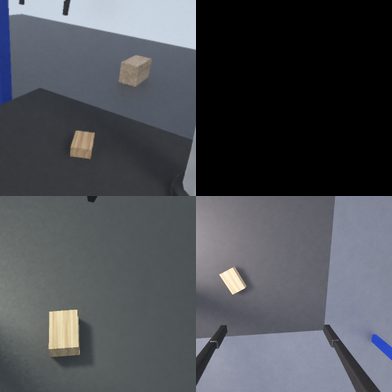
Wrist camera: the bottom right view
What's the z-distance of the spot at (376, 278) from the camera?

1216 mm

What's the z-distance of the block seen at (233, 280) from the camera?

321 mm

What's the z-distance of the spot at (259, 367) from the camera?

1331 mm

What's the z-distance of the spot at (338, 321) from the camera?

1298 mm

What's the z-distance of the spot at (258, 313) from the camera?

380 mm

